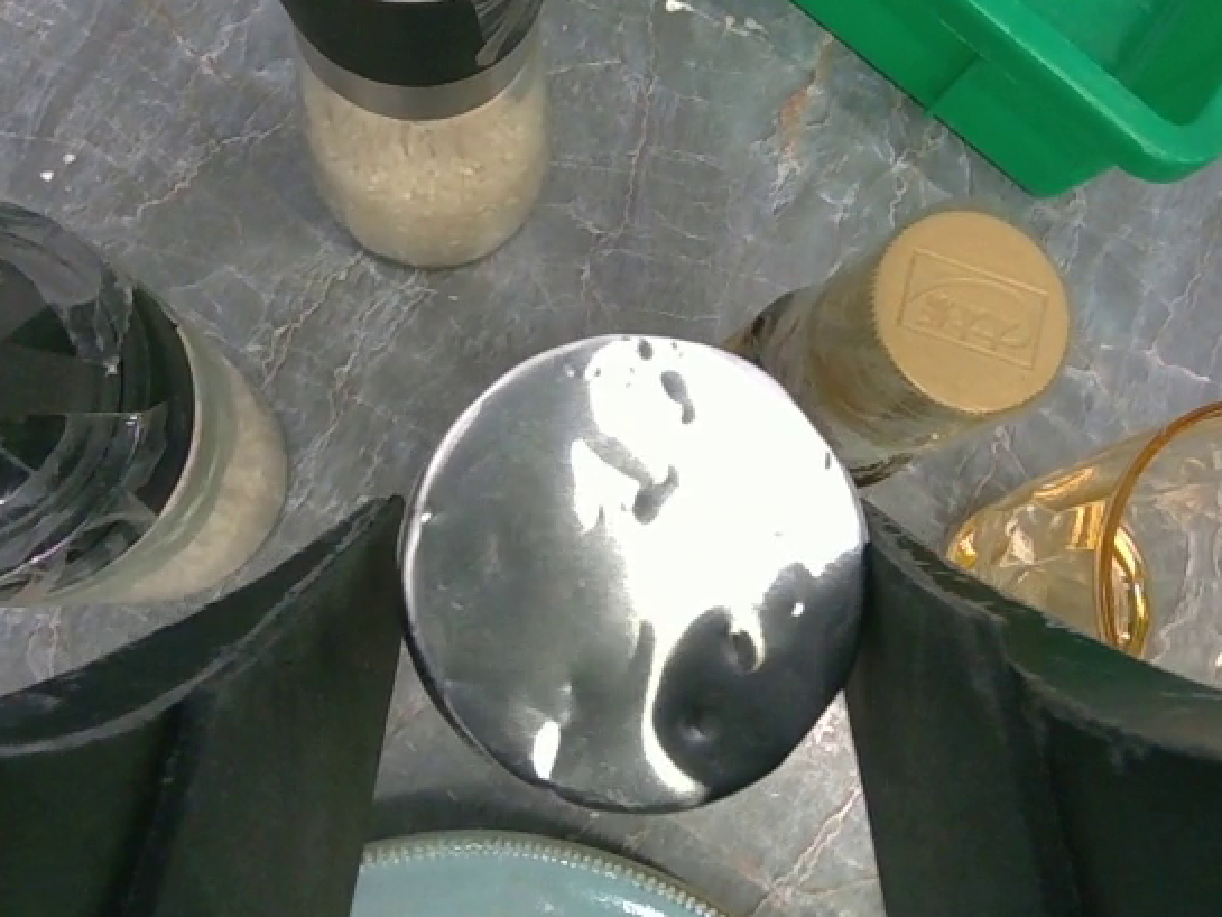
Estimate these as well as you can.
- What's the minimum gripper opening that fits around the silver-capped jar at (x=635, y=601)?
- 0.056 m
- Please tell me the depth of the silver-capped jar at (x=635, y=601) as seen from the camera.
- 0.113 m
